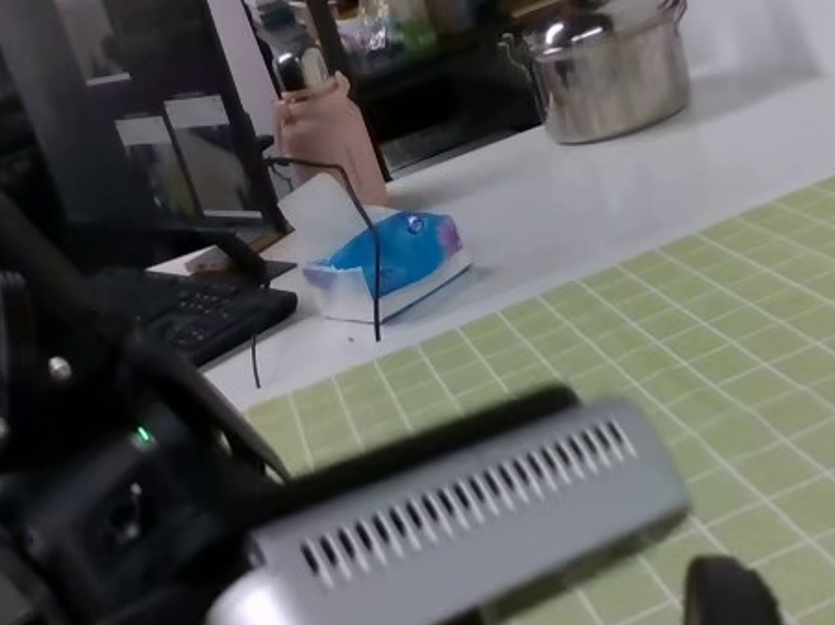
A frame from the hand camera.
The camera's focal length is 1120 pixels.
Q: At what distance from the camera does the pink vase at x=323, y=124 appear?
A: Maybe 145.5 centimetres.
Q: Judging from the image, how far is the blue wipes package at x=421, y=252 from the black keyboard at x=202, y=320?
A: roughly 24.8 centimetres
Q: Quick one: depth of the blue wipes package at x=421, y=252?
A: I'd estimate 113.5 centimetres.
